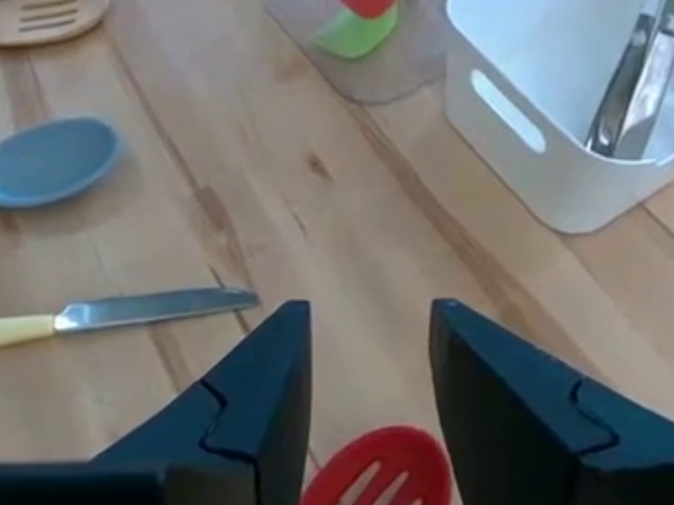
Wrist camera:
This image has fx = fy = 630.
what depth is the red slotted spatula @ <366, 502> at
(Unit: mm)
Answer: 285 mm.
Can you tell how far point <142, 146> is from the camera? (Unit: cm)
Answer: 38.9 cm.
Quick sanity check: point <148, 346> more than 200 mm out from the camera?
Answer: Yes.
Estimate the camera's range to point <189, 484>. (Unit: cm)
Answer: 3.8 cm.
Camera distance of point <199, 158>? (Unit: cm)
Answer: 38.4 cm.
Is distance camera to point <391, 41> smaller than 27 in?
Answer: Yes.
